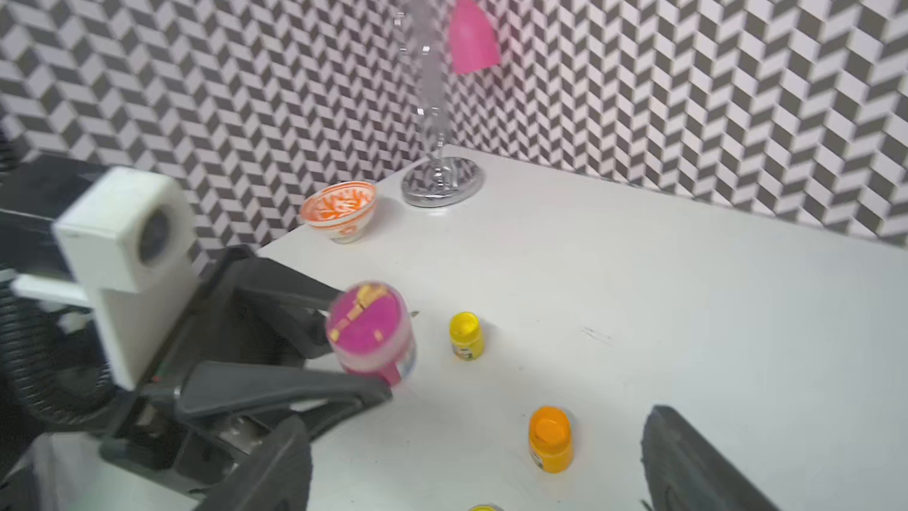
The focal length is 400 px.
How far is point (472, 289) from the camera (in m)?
0.492
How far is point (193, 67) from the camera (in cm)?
56.2
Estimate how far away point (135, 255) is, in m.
0.136
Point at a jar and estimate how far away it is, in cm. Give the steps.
Position in the image: (372, 331)
Opposite edges: (329, 316), (415, 343)
Span in pixels = sqrt((415 - 329)^2 + (343 - 316)^2) = 90 px
Real span: about 3.8 cm
Depth = focal length * real span / span in pixels = 400 * 3.8 / 90 = 16.9 cm
